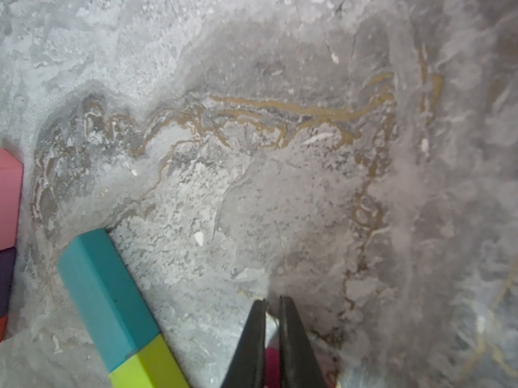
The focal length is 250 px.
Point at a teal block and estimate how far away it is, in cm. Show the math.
Location: (113, 310)
Edges: (75, 238), (135, 353)
Size in pixels = sqrt((135 - 75)^2 + (353 - 238)^2) = 130 px
True size ≈ 5.9 cm
Distance from the camera = focal length * true size / size in pixels = 250 * 5.9 / 130 = 11.3 cm
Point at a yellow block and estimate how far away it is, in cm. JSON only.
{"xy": [148, 377], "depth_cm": 11.4}
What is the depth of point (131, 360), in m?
0.116
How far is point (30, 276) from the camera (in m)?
0.178
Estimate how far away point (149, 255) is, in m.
0.126
